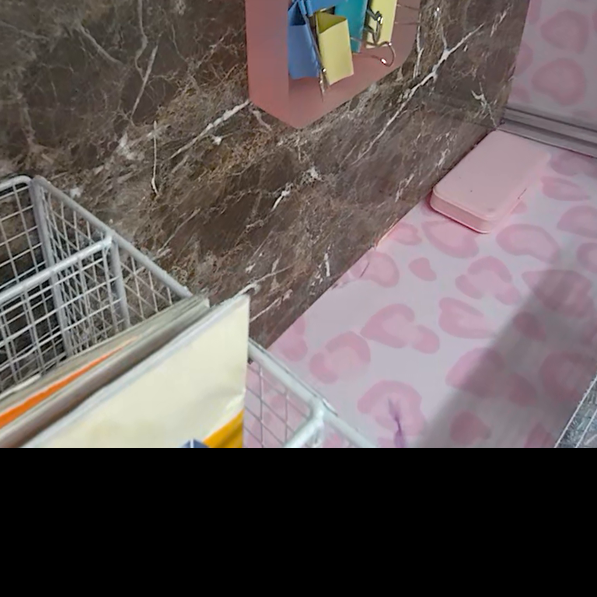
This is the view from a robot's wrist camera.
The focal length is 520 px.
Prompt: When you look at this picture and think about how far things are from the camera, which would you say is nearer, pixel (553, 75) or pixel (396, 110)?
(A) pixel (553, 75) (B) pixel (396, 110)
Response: B

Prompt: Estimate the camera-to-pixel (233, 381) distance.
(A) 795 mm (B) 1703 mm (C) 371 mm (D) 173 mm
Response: D

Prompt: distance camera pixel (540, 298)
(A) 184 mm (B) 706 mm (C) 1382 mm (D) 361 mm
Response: B

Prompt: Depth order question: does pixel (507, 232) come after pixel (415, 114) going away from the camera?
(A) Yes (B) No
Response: A

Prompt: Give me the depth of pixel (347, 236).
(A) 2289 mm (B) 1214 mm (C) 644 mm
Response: C

